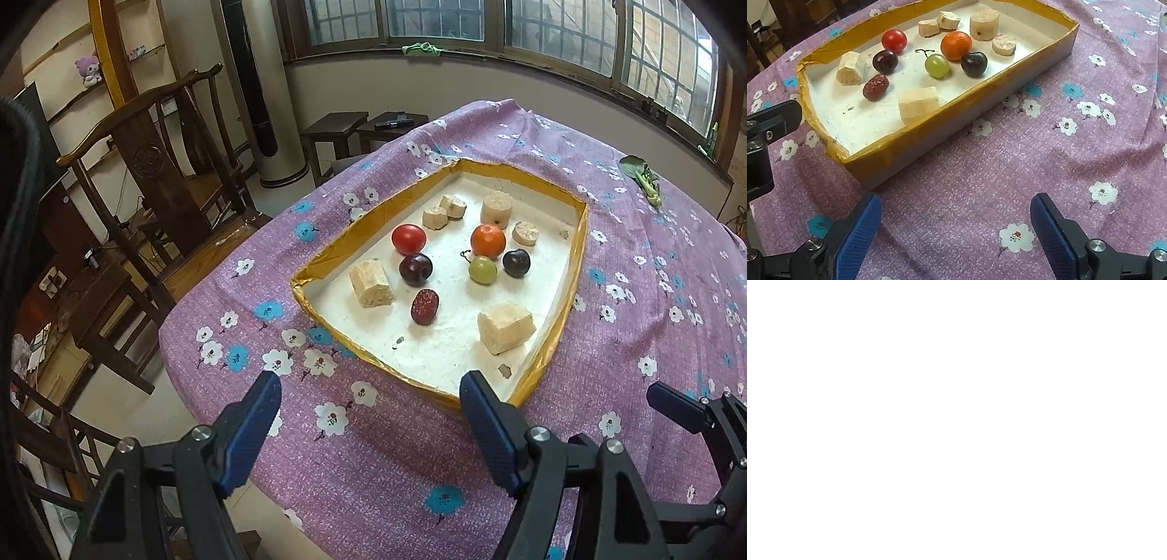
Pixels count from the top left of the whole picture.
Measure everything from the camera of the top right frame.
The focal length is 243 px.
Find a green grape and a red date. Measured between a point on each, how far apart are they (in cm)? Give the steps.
Green grape: at (936, 66), depth ≈ 24.3 cm
Red date: at (875, 87), depth ≈ 23.3 cm
Offset across the image ≈ 6.5 cm
Depth offset = 24.3 - 23.3 = 1.0 cm
Straight-line distance = sqrt(offset across the image^2 + depth offset^2) = sqrt(6.5^2 + 1.0^2) = 6.6 cm
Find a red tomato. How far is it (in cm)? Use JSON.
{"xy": [894, 40], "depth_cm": 26.8}
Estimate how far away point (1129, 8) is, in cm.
37.5
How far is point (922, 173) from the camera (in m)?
0.19
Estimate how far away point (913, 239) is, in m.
0.16
